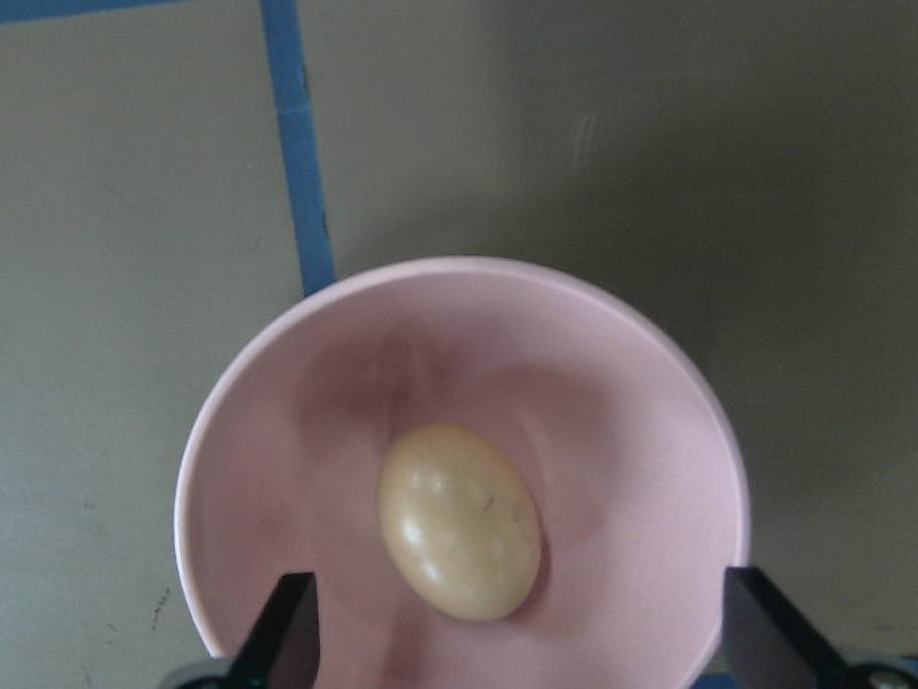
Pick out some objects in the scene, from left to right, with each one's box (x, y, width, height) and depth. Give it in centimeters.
pink bowl: [175, 258, 574, 431], 18.7 cm
blue tape: [260, 0, 76, 294], 18.5 cm
beige egg: [377, 425, 164, 197], 18.5 cm

